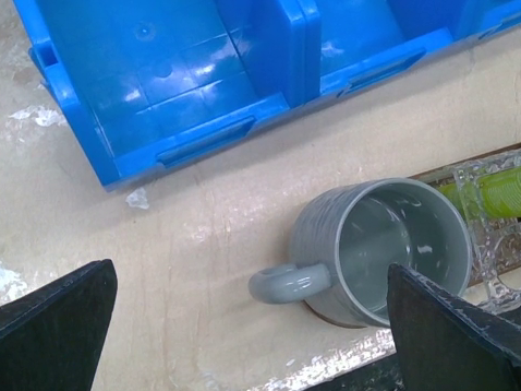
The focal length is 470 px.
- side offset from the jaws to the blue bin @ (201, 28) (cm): left by 5.3
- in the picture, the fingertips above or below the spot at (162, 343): above
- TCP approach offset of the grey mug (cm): 14.3
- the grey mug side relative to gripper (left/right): right
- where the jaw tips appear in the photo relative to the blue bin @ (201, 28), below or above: below
